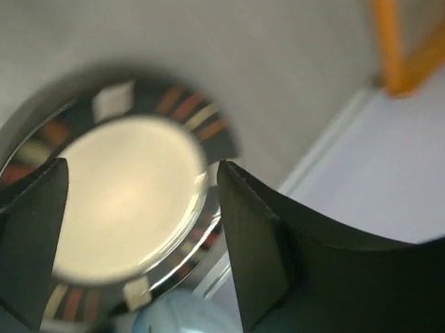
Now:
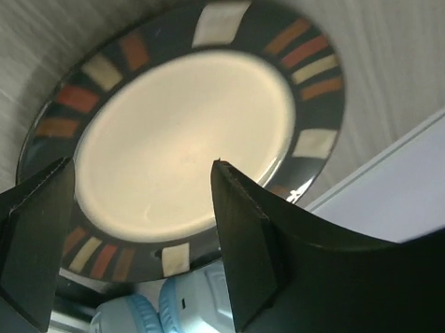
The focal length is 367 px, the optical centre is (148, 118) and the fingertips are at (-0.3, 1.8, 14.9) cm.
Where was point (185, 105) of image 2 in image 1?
[108, 163]
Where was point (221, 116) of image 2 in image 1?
[140, 165]
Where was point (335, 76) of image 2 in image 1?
[217, 120]
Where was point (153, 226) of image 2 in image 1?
[110, 266]
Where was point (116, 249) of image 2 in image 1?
[82, 291]
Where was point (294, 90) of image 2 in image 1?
[193, 134]
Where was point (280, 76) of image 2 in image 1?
[178, 127]
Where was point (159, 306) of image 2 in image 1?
out of view
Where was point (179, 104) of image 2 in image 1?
[102, 163]
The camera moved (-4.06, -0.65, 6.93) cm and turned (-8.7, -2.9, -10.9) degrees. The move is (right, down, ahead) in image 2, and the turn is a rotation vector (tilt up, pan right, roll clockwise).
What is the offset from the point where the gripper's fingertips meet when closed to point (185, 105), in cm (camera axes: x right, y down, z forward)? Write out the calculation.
Match in image 1: (108, 163)
Lens distortion: small
Corrected for the turn = (108, 163) rotated by (8.7, 2.9, 10.9) degrees = (124, 101)
Parallax in x = 124 − 185 = -61 px
Pixels from centre = 124 − 148 = -24 px
Depth = (focal length × move right − pixels from centre × move ahead) / parallax = (367 × (-4.06) − (-24) × 6.93) / (-61) = (-1490.02 − (-166.32)) / (-61) = -1323.7 / (-61) = 21.7 cm
Right of the camera = (x − centre x) × depth / focal length = (185 − 148) × 21.7 / 367 = 2.2 cm
Down from the camera = (y − centre y) × depth / focal length = (105 − 118) × 21.7 / 367 = -0.8 cm
Offset = (right, down, depth) − fingertips = (2.2, -0.8, 21.7) − (-0.3, 1.8, 14.9) = (2.5, -2.6, 6.8) cm
Between the fingers? no
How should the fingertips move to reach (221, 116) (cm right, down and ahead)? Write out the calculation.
Match in image 1: (140, 165)
Lens distortion: small
Corrected for the turn = (140, 165) rotated by (8.7, 2.9, 10.9) degrees = (155, 109)
Parallax in x = 155 − 221 = -66 px
Pixels from centre = 155 − 148 = 7 px
Depth = (focal length × move right − pixels from centre × move ahead) / parallax = (367 × (-4.06) − 7 × 6.93) / (-66) = (-1490.02 − 48.51) / (-66) = -1538.53 / (-66) = 23.3 cm
Right of the camera = (x − centre x) × depth / focal length = (221 − 148) × 23.3 / 367 = 4.6 cm
Down from the camera = (y − centre y) × depth / focal length = (116 − 118) × 23.3 / 367 = -0.1 cm
Offset = (right, down, depth) − fingertips = (4.6, -0.1, 23.3) − (-0.3, 1.8, 14.9) = (4.9, -1.9, 8.4) cm
Between the fingers? no
